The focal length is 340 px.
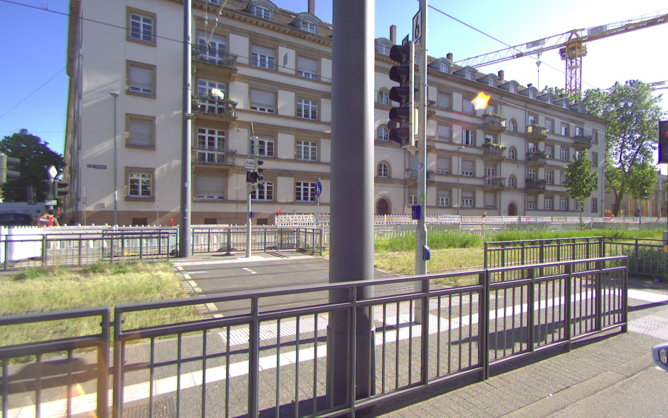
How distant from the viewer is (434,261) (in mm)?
10687

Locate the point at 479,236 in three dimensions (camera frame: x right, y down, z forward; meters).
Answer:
(7.86, 1.33, 18.87)

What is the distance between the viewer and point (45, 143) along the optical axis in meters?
47.3

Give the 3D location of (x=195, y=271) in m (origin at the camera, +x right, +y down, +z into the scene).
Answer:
(-3.60, 1.46, 8.74)

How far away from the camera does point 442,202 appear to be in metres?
34.9

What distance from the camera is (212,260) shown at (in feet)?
34.8

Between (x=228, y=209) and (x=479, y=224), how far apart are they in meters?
16.6

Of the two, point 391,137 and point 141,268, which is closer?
point 391,137

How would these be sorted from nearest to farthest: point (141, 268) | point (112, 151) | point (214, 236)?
point (141, 268) → point (214, 236) → point (112, 151)

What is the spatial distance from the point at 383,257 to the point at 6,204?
34.9 metres

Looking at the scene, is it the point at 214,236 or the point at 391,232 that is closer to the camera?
the point at 214,236

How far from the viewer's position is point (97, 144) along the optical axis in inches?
800

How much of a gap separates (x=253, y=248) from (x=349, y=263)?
18.9 ft

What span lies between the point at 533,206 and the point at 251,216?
35.2 m

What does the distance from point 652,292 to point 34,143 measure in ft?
197

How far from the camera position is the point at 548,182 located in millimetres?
43920

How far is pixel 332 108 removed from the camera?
8.32 ft

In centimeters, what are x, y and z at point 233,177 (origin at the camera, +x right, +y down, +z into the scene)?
(-728, -234, 2429)

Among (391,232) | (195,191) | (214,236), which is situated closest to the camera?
(214,236)

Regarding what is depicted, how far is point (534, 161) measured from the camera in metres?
42.4

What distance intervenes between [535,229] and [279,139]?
18226 millimetres

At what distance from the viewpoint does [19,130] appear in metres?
45.5

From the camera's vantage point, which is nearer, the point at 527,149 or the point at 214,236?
the point at 214,236
